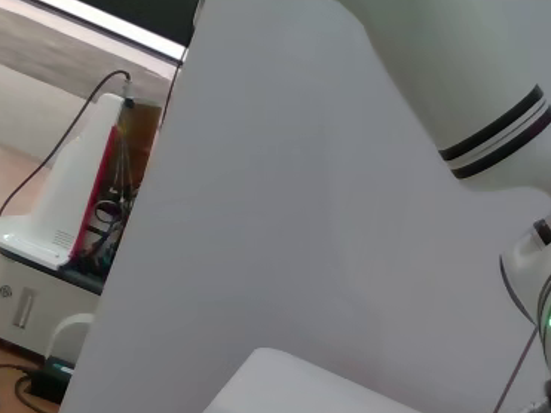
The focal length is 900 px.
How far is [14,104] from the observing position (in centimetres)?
279.4

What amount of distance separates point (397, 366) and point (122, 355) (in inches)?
9.47

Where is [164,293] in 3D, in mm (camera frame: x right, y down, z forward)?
(-96, 75, 781)

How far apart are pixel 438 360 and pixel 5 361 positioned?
1046 mm

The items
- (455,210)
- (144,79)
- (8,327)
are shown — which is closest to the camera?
(455,210)

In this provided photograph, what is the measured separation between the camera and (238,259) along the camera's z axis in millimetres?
765

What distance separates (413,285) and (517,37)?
0.214m

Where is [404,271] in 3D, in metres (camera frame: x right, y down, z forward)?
(0.107, 0.054, 0.740)

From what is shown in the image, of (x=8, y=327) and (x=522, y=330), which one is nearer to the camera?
(x=522, y=330)

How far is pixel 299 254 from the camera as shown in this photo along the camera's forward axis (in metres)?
0.755

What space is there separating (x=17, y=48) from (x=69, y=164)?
1.676 m

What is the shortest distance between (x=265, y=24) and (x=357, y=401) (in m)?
0.310

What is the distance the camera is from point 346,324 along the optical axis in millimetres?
755

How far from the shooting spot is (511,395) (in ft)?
2.409

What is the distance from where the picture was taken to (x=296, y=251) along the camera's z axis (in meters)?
0.755

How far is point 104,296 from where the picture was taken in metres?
0.790

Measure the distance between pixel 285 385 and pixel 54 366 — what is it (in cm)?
96.5

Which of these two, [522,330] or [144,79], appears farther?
[144,79]

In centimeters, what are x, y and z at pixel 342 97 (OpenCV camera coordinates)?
(5.4, -8.8, 73.1)

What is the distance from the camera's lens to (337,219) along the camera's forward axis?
0.745 m

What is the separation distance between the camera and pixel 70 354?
1554 mm

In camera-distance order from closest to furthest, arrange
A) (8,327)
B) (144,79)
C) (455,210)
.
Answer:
(455,210) < (8,327) < (144,79)

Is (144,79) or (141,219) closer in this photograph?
(141,219)
